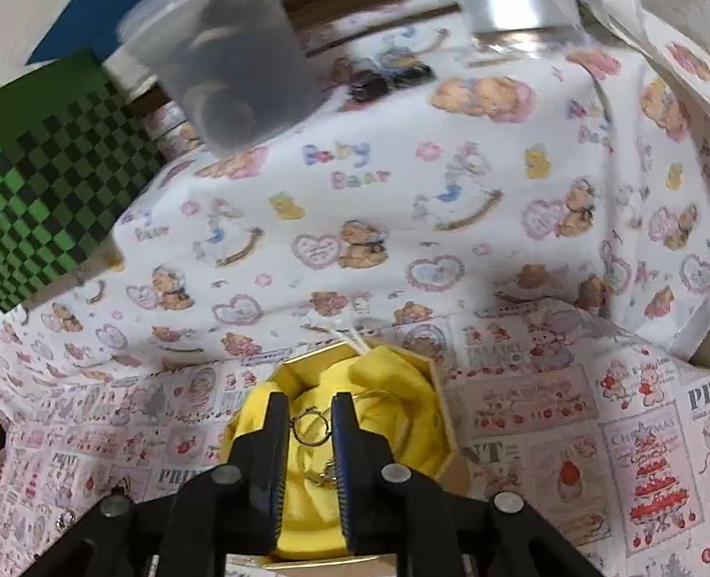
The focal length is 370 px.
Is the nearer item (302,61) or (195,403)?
(302,61)

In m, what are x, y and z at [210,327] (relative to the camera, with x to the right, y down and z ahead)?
(-0.105, 0.028, 0.254)

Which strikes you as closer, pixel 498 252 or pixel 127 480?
pixel 498 252

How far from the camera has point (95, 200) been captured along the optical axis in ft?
0.640

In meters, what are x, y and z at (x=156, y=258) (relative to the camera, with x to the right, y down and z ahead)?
(-0.127, -0.021, 0.213)

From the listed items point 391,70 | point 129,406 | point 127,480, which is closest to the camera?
point 391,70

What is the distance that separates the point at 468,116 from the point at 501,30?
8.9 centimetres

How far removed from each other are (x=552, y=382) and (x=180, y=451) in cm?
25.2

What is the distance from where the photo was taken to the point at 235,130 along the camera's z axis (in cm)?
18.2

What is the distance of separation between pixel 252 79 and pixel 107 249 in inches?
5.81

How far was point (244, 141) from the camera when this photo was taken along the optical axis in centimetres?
18.6

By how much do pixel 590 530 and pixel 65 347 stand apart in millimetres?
435

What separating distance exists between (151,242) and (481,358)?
0.214m

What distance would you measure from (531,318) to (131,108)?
1.125 feet

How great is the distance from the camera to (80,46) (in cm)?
18.4

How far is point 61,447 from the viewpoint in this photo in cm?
26.7

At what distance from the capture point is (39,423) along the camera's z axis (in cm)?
32.7

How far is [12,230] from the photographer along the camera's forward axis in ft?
0.534

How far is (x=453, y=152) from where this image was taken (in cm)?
16.1

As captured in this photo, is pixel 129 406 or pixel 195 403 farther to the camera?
pixel 129 406

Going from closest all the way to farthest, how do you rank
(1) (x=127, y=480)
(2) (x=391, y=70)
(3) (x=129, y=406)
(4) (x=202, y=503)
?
(4) (x=202, y=503) < (2) (x=391, y=70) < (1) (x=127, y=480) < (3) (x=129, y=406)

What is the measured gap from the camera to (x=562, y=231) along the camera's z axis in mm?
191

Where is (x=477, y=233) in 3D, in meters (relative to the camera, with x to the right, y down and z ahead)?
(0.067, -0.030, 0.191)
